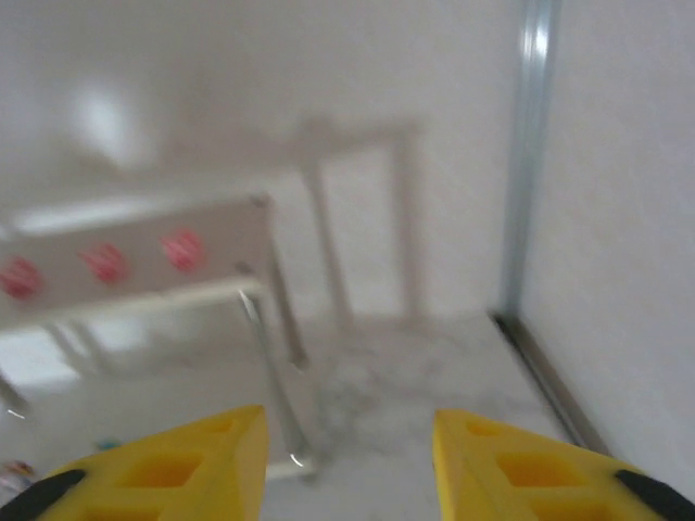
Input: how far the spot at pixel (610, 207) from the shelf at (141, 261)
Tell me briefly.
Output: Roughly 534mm in a straight line.
Input: Can you tell how far the shelf at (141, 261) is from the camera? Tell me briefly.
Output: 439mm from the camera.
Input: What's the camera depth reading for the spot at pixel (455, 308)? Tell me briefly.
Output: It's roughly 821mm from the lens.
Input: Range to the spot at pixel (326, 221)? Tell me briefly.
Output: 691mm.
Input: How far is the spot at pixel (99, 410) from me, looking through this camera? Tell me briefly.
Output: Around 648mm.
